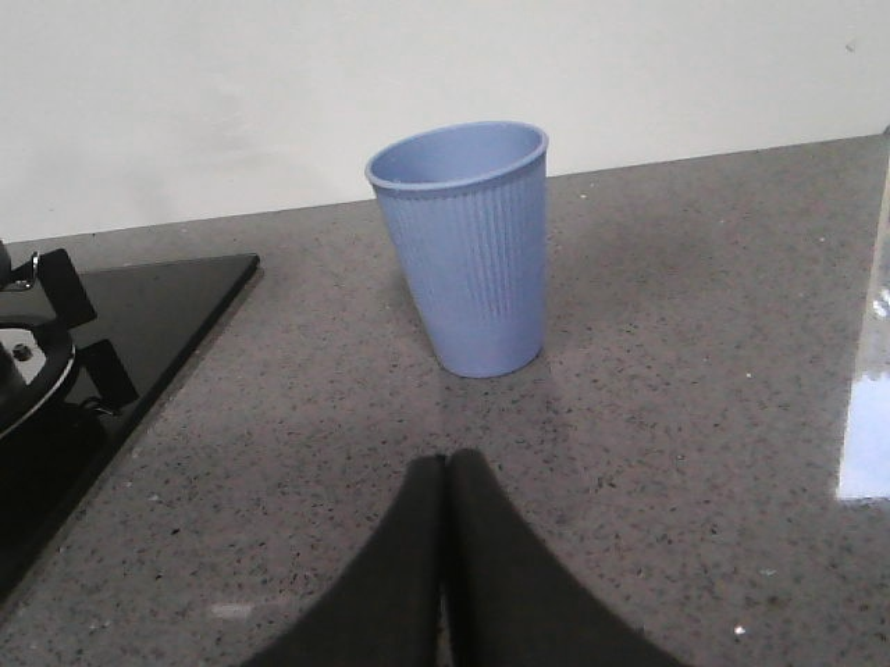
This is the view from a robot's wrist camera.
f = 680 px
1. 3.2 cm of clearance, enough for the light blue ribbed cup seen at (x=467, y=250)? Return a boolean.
false
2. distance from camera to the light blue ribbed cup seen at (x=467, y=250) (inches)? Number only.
11.2
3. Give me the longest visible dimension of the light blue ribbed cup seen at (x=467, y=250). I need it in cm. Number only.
12.2
